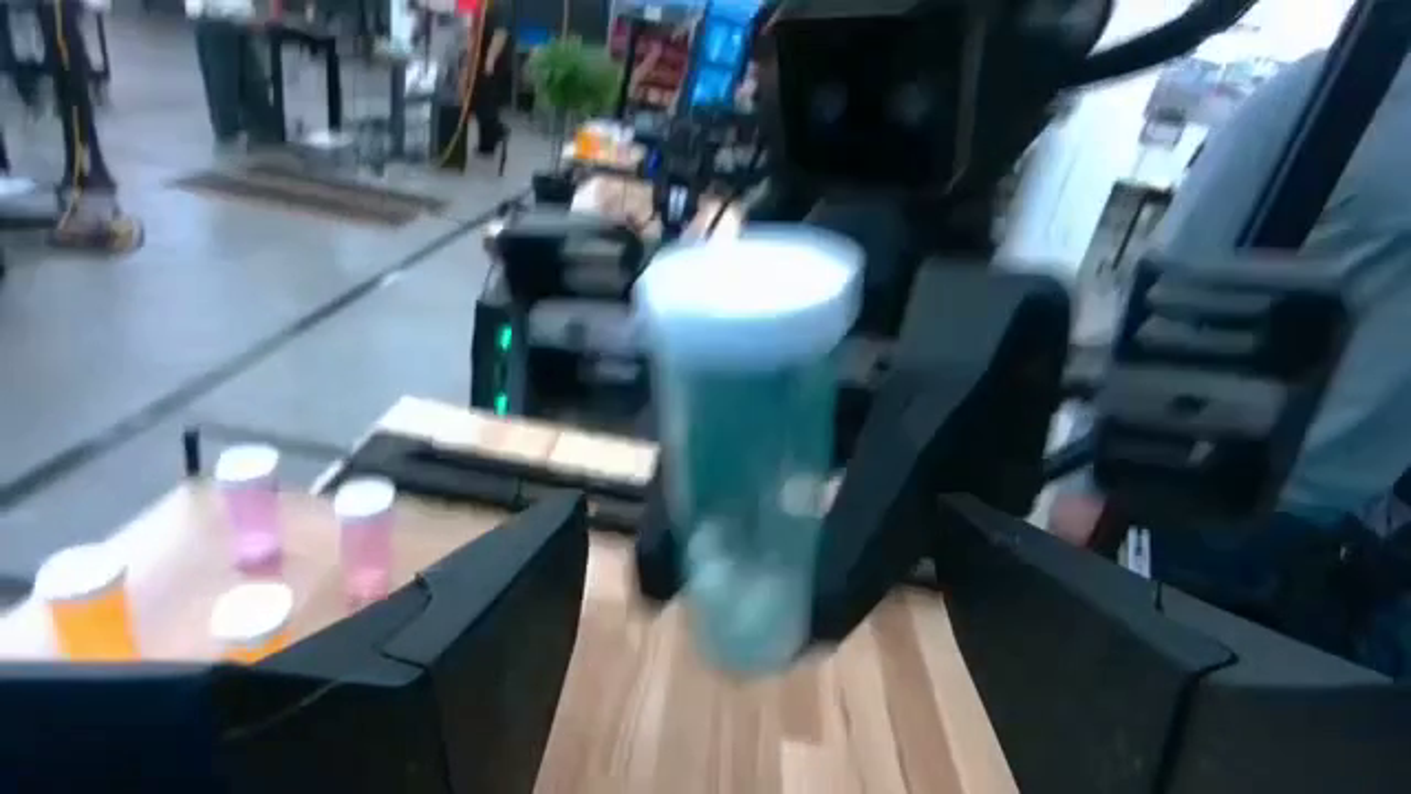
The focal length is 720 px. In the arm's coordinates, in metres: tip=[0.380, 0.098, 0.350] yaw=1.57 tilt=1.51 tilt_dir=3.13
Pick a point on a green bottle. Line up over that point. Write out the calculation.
Green bottle: pixel (750, 442)
Spot straight below the gripper: (775, 527)
Offset right in the image: about -0.007 m
Offset up in the image: about -0.007 m (as if seen from straight overhead; perspective puts the point's pixel above the landing spot)
Image right, in the arm's axes = (cos(yaw), sin(yaw)) = (cos(1.57), sin(1.57)) = (0.001, 1.000)
Image up, in the arm's axes = (-sin(yaw), cos(yaw)) = (-1.000, 0.001)
Move = offset right * image right + offset up * image up = -0.007 * (0.001, 1.000) + (-0.007) * (-1.000, 0.001) = (0.007, -0.007) m
Goal = tip + move = (0.380, 0.098) + (0.007, -0.007) = (0.387, 0.091) m
Length of the move = sqrt(0.007^2 + (-0.007)^2) = 0.010 m
Already lined up (within 0.02 m)? 0.010 < 0.02, so yes
